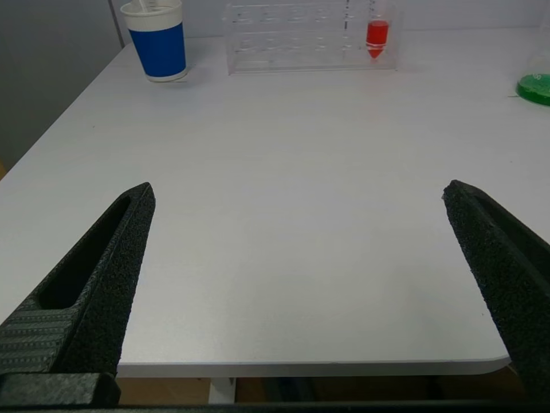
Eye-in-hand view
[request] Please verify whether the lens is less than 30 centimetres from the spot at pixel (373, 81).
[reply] no
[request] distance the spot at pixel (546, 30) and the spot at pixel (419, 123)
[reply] Best guess: 16.6 centimetres.
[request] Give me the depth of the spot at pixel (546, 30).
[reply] 39.3 centimetres, roughly.
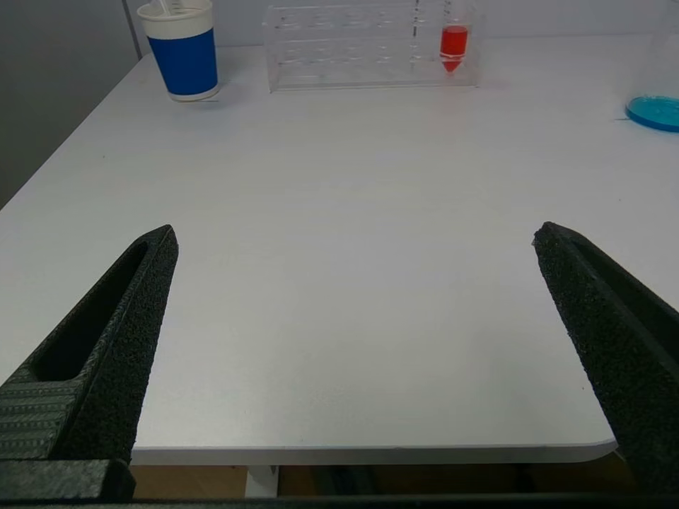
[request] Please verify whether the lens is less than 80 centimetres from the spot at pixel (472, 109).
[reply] yes
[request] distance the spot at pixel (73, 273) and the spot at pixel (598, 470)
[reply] Best guess: 33.9 centimetres.
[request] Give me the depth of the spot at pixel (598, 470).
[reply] 23.8 centimetres, roughly.
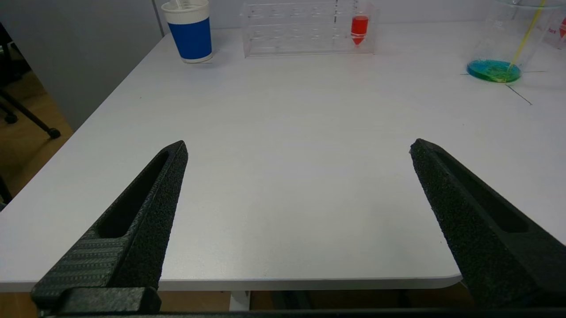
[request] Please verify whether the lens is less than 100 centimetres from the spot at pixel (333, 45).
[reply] yes
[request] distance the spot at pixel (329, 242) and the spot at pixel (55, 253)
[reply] Best guess: 23.2 centimetres.
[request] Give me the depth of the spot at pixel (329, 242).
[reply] 23.6 centimetres, roughly.
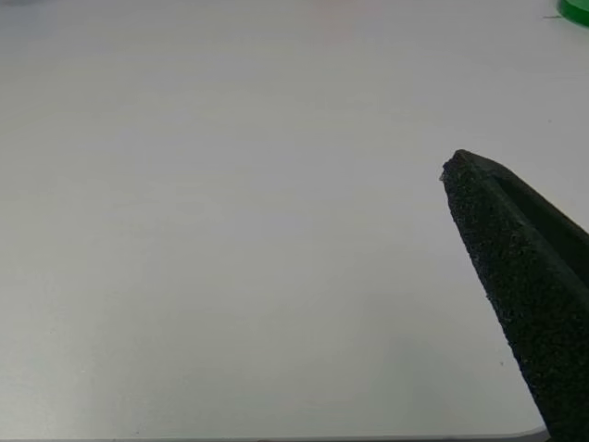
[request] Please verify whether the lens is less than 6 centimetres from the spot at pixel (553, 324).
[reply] no
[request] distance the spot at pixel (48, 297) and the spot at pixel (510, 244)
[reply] Best guess: 20.7 centimetres.
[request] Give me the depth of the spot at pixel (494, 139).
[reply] 36.6 centimetres, roughly.
